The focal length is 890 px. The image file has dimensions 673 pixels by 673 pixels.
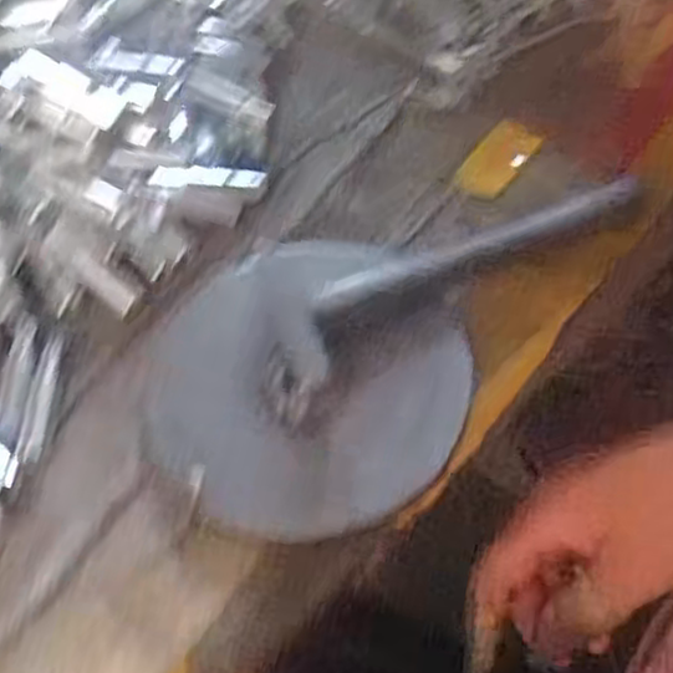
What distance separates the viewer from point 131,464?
0.35 metres

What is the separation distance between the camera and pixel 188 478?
1.140ft

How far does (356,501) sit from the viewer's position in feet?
1.09

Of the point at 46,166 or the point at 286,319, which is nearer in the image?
the point at 286,319

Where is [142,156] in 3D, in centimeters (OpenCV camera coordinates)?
(-8.8, -8.3, 41.4)

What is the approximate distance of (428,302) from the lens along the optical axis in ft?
1.22

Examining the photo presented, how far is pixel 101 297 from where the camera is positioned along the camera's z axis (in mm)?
394

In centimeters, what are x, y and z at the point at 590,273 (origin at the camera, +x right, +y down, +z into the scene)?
(11.0, -2.8, 37.7)

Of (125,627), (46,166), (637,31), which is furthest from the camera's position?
(637,31)

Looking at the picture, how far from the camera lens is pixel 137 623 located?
12.99 inches

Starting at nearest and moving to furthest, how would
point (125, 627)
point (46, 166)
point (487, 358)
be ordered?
1. point (125, 627)
2. point (487, 358)
3. point (46, 166)

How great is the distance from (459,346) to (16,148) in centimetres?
21.8

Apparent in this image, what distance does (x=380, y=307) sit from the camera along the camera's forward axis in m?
0.37

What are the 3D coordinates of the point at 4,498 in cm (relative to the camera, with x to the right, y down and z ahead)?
(-12.4, 6.0, 35.5)

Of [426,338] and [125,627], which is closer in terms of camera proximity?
[125,627]

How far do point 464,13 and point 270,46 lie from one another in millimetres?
106

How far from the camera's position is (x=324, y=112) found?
44.5 cm

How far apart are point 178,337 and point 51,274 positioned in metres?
0.07

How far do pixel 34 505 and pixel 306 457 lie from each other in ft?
0.34

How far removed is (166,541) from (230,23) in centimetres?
26.7

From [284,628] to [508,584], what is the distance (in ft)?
0.35

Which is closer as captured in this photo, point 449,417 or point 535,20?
point 449,417

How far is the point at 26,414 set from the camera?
371 mm
